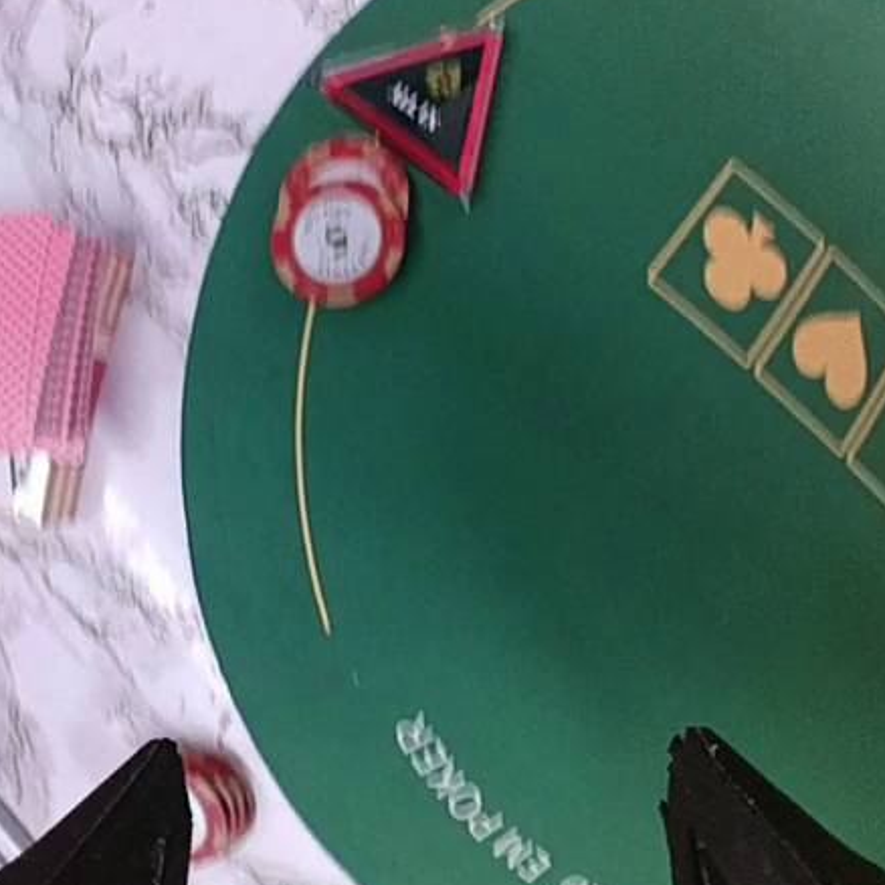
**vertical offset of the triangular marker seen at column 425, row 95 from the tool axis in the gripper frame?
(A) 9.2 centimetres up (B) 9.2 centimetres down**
(A)

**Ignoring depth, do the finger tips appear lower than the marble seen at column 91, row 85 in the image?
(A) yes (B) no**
(A)

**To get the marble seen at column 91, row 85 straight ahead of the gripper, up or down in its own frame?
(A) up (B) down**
(A)

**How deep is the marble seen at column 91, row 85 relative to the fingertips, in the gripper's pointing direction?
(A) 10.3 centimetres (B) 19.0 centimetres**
(B)

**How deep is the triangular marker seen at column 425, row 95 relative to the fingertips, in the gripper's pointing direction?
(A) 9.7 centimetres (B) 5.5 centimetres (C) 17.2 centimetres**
(C)

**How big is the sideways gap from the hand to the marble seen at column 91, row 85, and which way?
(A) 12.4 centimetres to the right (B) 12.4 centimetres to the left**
(B)

